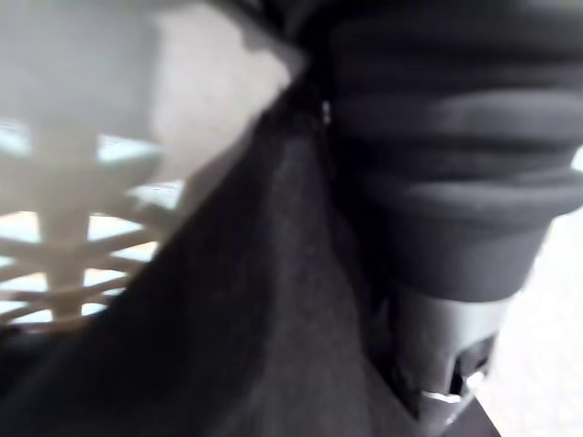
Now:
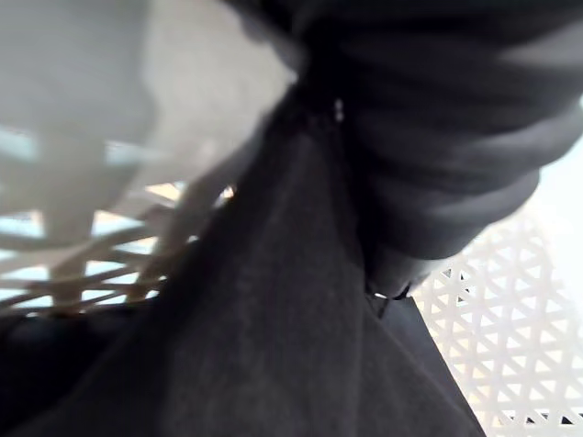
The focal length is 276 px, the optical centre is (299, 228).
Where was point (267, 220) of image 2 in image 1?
moved
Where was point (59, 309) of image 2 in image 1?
on the gripper
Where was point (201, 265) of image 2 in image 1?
on the gripper
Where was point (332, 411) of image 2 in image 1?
out of view
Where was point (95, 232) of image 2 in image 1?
on the gripper
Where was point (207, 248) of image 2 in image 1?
on the gripper
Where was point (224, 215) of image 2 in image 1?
on the gripper
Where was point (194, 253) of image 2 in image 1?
on the gripper
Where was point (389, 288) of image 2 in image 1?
on the gripper
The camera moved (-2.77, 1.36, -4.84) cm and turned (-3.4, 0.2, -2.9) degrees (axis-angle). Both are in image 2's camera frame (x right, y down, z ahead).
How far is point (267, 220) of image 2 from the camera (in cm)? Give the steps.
Match in image 1: it moved, so can't triangulate
Depth by eye ≈ 6.4 cm
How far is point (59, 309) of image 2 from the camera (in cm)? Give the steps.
Match in image 1: it moves with the camera, so can't triangulate
Depth by eye ≈ 9.4 cm
